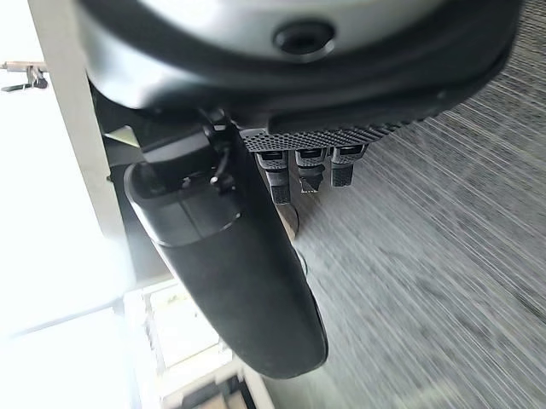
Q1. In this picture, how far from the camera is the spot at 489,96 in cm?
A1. 48.7 cm

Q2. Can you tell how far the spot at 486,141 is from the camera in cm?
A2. 50.5 cm

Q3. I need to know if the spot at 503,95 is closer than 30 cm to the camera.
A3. No

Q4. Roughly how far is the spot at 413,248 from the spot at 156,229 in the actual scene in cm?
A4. 74.3 cm

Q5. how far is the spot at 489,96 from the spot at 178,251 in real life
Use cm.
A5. 64.5 cm

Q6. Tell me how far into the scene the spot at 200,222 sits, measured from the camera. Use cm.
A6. 7.4 cm

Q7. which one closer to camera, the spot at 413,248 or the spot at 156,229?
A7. The spot at 156,229

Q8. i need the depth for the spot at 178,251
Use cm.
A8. 7.7 cm

